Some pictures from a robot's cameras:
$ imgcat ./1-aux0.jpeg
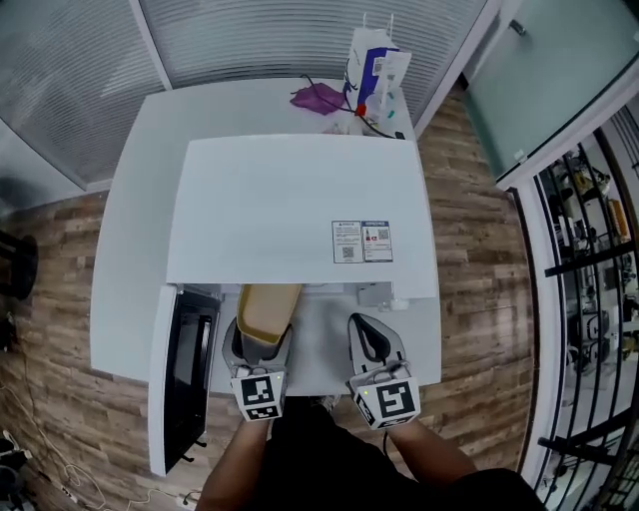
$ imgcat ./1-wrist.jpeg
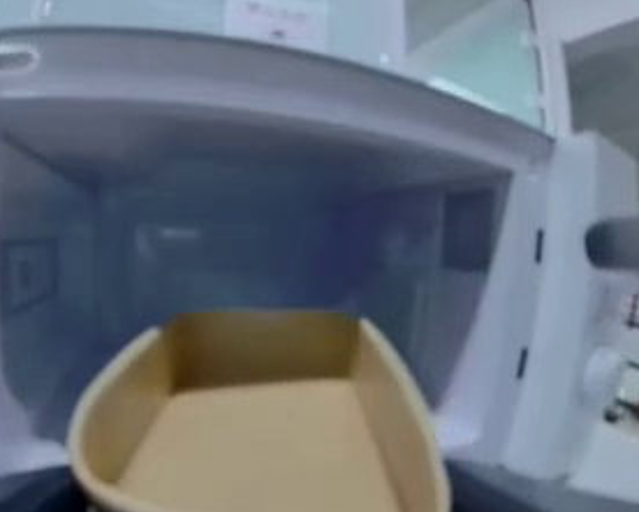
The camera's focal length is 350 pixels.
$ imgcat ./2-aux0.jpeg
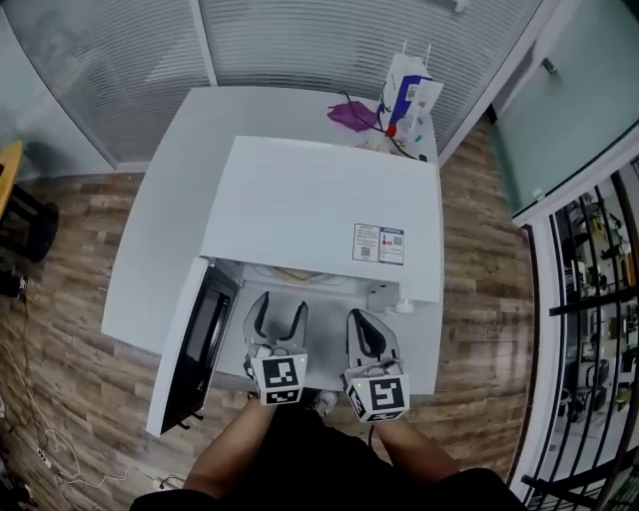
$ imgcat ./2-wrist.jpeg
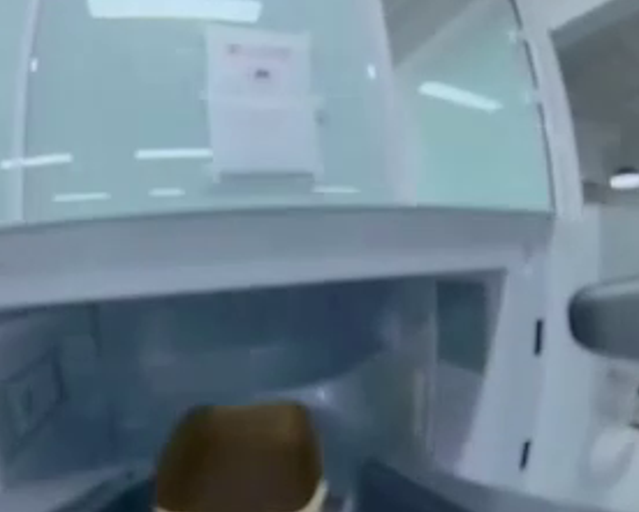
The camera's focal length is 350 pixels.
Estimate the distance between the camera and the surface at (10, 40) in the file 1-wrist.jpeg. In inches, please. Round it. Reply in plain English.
The camera is separated from the surface at (10, 40) in the file 1-wrist.jpeg by 4 inches.
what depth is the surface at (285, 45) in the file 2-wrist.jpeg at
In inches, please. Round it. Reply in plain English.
The z-distance from the camera to the surface at (285, 45) in the file 2-wrist.jpeg is 39 inches.
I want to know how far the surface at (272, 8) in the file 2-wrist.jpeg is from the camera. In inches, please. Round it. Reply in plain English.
From where the picture was taken, the surface at (272, 8) in the file 2-wrist.jpeg is about 39 inches away.
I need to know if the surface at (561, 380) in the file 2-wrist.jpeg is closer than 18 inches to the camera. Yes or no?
Yes
